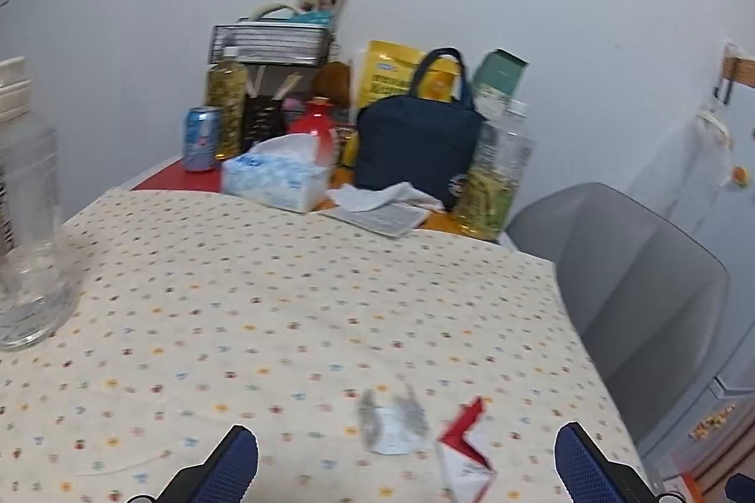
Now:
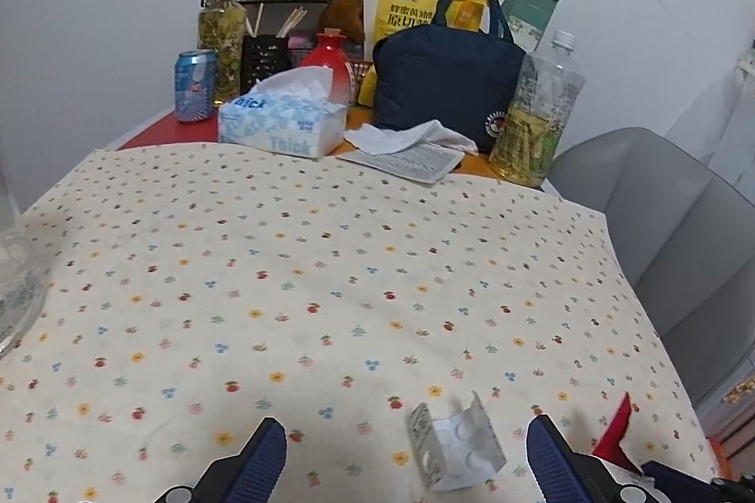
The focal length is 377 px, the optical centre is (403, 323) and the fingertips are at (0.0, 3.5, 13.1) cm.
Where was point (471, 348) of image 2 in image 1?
[414, 361]
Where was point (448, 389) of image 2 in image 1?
[392, 389]
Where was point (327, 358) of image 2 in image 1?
[301, 361]
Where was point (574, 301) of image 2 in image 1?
[509, 331]
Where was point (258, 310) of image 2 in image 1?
[251, 325]
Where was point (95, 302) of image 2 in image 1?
[121, 309]
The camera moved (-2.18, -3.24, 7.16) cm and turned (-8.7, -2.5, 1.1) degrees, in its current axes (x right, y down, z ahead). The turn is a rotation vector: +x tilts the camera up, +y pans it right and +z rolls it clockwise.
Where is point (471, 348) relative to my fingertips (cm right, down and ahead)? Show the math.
Match in image 1: (414, 361)
Lens distortion: small
Without the rotation = (414, 361) rotated by (8.7, 2.5, -1.1) degrees = (431, 303)
Shift in y = 303 - 348 = -45 px
Pixels from centre = 303 - 323 = -20 px
Depth = (focal length × move down - pixels from centre × move ahead) / shift = (377 × (-3.24) - (-20) × 7.16) / (-45) = (-1221.48 - (-143.2)) / (-45) = -1078.28 / (-45) = 24.0 cm
Right of the camera = (x - centre x) × depth / focal length = (471 - 403) × 24.0 / 377 = 4.3 cm
Down from the camera = (y - centre y) × depth / focal length = (348 - 323) × 24.0 / 377 = 1.6 cm
Offset = (right, down, depth) - fingertips = (4.3, 1.6, 24.0) - (0.0, 3.5, 13.1) = (4.3, -1.9, 10.9) cm
Between the fingers? no
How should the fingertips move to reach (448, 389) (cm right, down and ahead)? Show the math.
Match in image 1: (392, 389)
Lens distortion: small
Without the rotation = (392, 389) rotated by (8.7, 2.5, -1.1) degrees = (409, 331)
Shift in y = 331 - 389 = -58 px
Pixels from centre = 331 - 323 = 8 px
Depth = (focal length × move down - pixels from centre × move ahead) / shift = (377 × (-3.24) - 8 × 7.16) / (-58) = (-1221.48 - 57.28) / (-58) = -1278.76 / (-58) = 22.0 cm
Right of the camera = (x - centre x) × depth / focal length = (448 - 403) × 22.0 / 377 = 2.6 cm
Down from the camera = (y - centre y) × depth / focal length = (389 - 323) × 22.0 / 377 = 3.9 cm
Offset = (right, down, depth) - fingertips = (2.6, 3.9, 22.0) - (0.0, 3.5, 13.1) = (2.6, 0.4, 8.9) cm
Between the fingers? no
